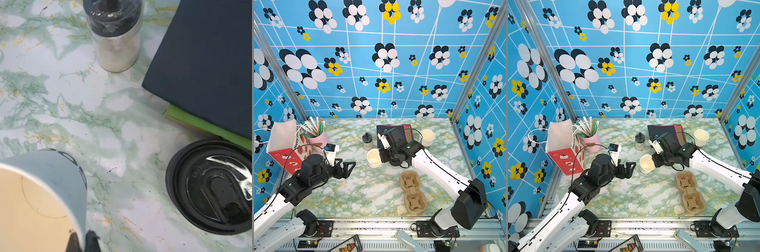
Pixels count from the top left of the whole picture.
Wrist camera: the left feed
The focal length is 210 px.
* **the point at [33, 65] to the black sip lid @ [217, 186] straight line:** 303 mm
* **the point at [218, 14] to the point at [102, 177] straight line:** 226 mm
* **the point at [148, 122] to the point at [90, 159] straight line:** 95 mm
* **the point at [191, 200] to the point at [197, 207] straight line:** 9 mm
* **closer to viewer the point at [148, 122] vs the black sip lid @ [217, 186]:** the black sip lid @ [217, 186]
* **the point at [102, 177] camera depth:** 289 mm
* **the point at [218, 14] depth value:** 252 mm
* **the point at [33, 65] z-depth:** 323 mm
